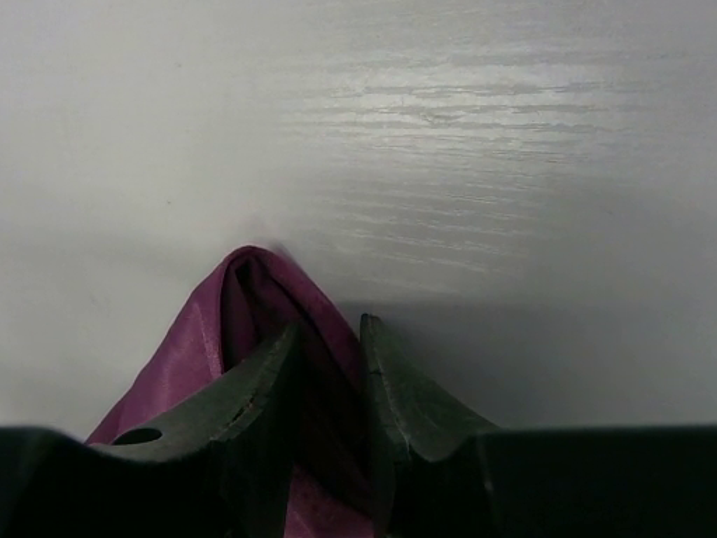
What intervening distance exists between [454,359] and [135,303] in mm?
122

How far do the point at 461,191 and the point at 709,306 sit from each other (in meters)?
0.05

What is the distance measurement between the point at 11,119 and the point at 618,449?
241mm

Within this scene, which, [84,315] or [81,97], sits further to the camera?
[84,315]

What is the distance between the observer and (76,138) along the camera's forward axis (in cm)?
19.1

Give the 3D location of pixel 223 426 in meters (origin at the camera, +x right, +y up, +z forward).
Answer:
(-0.019, -0.022, 0.078)

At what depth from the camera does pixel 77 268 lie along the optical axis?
0.21 m

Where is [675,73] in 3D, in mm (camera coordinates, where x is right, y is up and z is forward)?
(56, 35, 98)

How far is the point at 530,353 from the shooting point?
12.7 cm

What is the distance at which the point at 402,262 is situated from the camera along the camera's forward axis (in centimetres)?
13.7

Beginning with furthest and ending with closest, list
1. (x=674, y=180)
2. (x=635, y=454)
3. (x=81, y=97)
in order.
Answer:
(x=81, y=97)
(x=674, y=180)
(x=635, y=454)

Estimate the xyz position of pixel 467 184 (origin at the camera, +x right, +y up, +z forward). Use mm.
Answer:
(24, 19, 124)

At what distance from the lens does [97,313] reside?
214 mm

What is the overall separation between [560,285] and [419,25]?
6.4 cm

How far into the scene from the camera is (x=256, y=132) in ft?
0.49

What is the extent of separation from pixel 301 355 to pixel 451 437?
74mm

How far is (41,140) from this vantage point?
20.3 centimetres

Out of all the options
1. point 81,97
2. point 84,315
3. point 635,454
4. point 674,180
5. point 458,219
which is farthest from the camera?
point 84,315

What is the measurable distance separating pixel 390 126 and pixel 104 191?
0.12m

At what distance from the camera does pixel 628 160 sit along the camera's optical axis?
0.11 meters

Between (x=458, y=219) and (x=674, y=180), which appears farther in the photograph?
(x=458, y=219)

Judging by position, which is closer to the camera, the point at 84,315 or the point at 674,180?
the point at 674,180

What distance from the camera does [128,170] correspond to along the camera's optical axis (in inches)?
7.14
